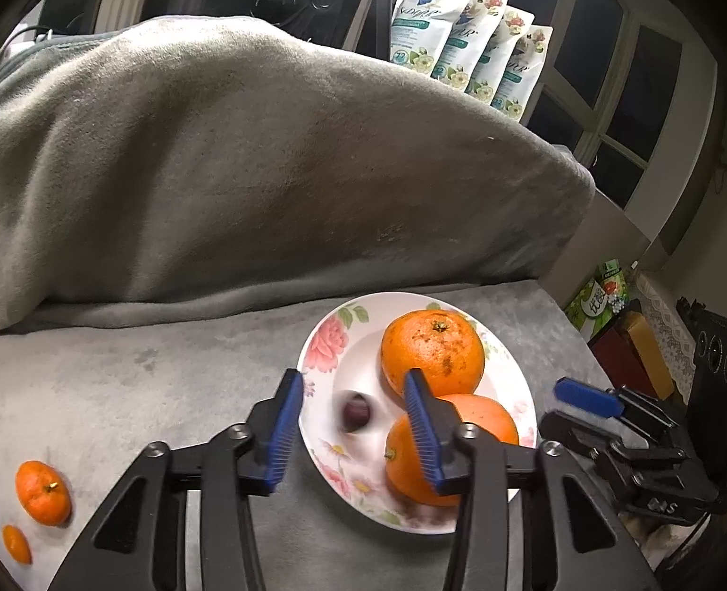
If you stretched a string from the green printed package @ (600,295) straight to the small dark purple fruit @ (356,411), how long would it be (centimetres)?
72.8cm
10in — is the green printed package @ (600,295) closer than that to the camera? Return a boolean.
False
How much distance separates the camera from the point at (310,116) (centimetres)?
13.7cm
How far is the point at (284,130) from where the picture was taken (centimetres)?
13.8cm
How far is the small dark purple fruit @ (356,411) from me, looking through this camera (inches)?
6.7in
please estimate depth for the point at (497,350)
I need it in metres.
0.227m
